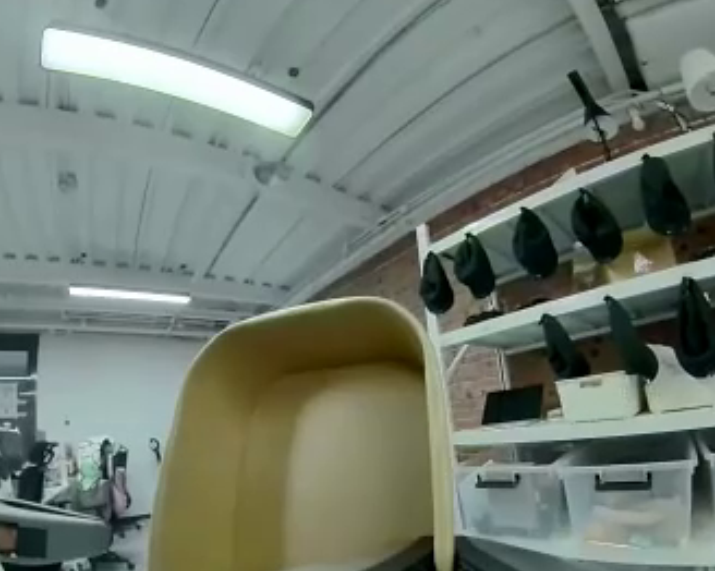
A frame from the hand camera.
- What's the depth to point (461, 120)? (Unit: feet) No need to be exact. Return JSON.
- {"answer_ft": 7}
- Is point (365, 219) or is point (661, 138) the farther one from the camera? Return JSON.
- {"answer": "point (365, 219)"}
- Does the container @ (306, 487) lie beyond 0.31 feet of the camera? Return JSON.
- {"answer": true}
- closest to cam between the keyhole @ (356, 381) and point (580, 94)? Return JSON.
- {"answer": null}
